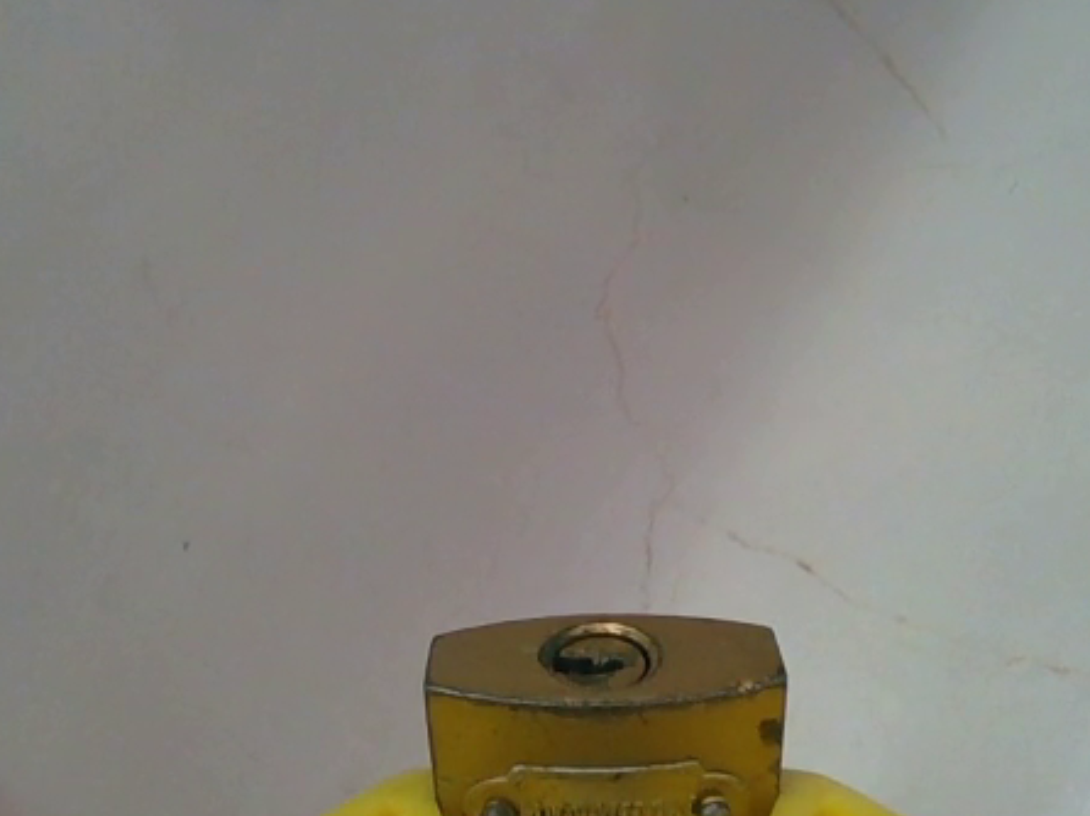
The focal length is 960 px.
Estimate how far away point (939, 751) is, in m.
0.20
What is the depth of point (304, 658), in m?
0.20
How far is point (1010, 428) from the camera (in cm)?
22.2
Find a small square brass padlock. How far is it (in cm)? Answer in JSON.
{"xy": [602, 748], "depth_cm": 7.9}
